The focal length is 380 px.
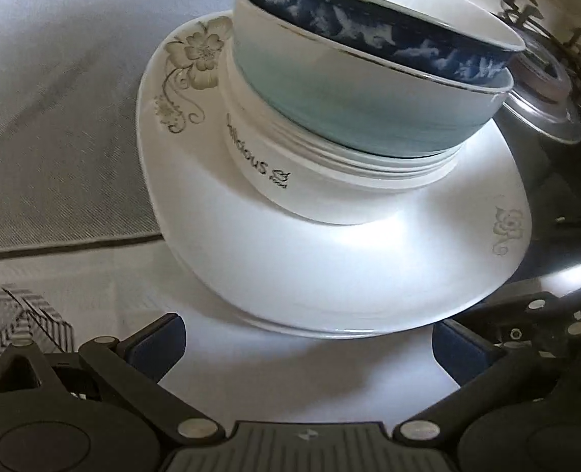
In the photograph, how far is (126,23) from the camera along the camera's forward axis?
208 millimetres

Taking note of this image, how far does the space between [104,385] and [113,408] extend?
0.013 m

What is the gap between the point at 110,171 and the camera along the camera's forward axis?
0.519 ft

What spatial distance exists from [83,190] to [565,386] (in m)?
0.184

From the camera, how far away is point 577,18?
519 mm

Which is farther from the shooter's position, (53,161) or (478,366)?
(53,161)

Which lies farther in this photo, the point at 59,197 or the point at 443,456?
the point at 59,197

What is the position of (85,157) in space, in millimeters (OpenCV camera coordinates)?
(-97, -36, 158)

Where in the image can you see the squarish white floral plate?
[348, 274]

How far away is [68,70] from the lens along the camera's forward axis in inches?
7.13

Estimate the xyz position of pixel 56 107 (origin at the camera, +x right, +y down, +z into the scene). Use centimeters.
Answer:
(-12.7, -6.8, 16.8)

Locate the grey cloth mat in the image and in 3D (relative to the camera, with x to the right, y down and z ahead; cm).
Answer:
(27, 106), at (-14.8, -7.0, 16.5)

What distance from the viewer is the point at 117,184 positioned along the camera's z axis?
0.514ft

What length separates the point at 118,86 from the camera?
18.1 cm

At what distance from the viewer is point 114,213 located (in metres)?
0.151

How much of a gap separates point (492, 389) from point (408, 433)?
2.5cm

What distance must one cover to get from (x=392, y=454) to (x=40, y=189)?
0.170m

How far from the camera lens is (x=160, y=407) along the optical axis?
69 mm

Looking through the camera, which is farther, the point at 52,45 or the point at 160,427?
the point at 52,45

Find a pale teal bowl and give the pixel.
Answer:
(353, 106)
